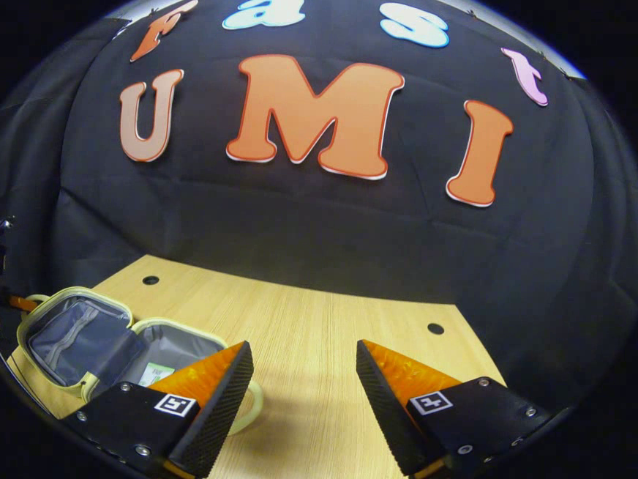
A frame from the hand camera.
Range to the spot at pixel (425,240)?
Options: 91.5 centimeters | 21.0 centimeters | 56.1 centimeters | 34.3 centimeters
56.1 centimeters
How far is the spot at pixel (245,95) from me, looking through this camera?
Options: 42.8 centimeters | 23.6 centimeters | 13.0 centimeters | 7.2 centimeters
42.8 centimeters
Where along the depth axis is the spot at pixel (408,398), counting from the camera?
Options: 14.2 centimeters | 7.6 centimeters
7.6 centimeters
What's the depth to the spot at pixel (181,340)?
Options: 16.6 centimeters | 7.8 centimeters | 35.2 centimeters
35.2 centimeters
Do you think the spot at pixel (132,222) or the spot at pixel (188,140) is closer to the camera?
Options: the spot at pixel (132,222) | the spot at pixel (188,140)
the spot at pixel (188,140)
